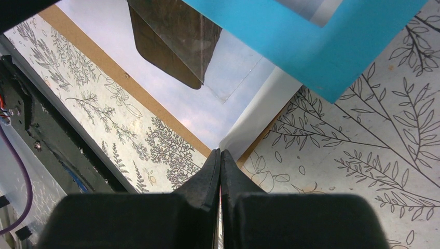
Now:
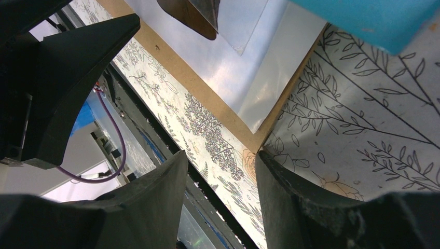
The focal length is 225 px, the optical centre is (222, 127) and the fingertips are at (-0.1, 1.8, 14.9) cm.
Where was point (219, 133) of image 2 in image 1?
[189, 157]
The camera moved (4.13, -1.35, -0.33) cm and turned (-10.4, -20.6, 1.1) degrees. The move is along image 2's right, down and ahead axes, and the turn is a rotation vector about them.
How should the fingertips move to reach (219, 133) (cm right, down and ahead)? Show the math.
In image 1: (189, 157)
Lens distortion: small
With the camera's turn undone = (189, 157) rotated by (10.4, 20.6, -1.1) degrees = (271, 115)
Parallax in x = 271 − 219 = 52 px
Pixels from centre = 271 − 222 = 49 px
Depth = (focal length × move right − pixels from centre × move ahead) / parallax = (225 × 4.13 − 49 × (-0.33)) / 52 = (929.25 − (-16.17)) / 52 = 945.42 / 52 = 18.2 cm
Right of the camera = (x − centre x) × depth / focal length = (219 − 222) × 18.2 / 225 = -0.2 cm
Down from the camera = (y − centre y) × depth / focal length = (133 − 127) × 18.2 / 225 = 0.5 cm
From the fingertips = (right, down, depth) − fingertips = (-0.2, 0.5, 18.2) − (-0.1, 1.8, 14.9) = (-0.1, -1.3, 3.3) cm
Between the fingers? no
